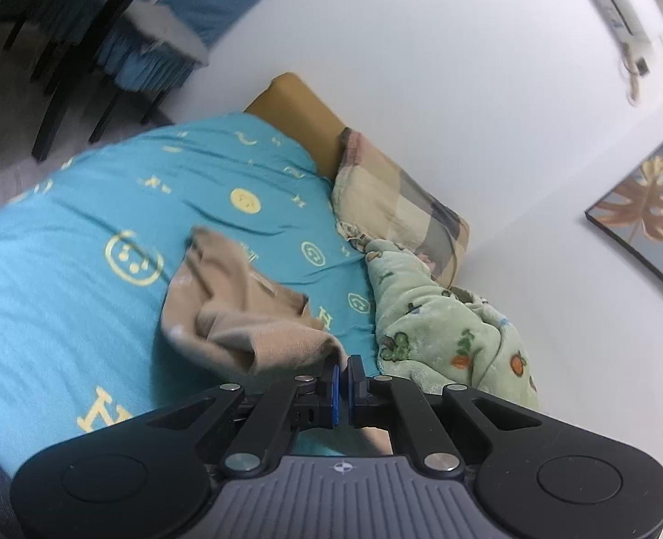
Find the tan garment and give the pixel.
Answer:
(250,324)

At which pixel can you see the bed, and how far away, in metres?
(68, 292), 0.263 metres

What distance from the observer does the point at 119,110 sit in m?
1.11

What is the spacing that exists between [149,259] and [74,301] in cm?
12.1

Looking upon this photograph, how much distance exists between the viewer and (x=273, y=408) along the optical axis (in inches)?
3.34

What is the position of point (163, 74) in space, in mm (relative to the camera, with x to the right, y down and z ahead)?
(-588, -681, 931)

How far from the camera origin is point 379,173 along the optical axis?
1.12 metres

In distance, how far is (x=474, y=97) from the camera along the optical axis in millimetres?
1162

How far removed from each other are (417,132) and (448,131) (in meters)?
0.13

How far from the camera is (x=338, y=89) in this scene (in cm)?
118.9

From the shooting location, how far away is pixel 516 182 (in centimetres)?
132.5

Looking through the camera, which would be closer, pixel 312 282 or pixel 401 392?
pixel 401 392

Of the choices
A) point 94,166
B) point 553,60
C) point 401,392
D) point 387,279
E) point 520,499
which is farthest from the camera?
point 553,60

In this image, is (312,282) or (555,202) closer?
(312,282)

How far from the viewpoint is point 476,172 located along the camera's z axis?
1322mm

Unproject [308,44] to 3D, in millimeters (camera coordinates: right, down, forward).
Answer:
(-97, -868, 1101)

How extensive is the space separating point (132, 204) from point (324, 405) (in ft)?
1.39

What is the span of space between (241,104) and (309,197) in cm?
62.0

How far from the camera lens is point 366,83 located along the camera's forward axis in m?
1.17
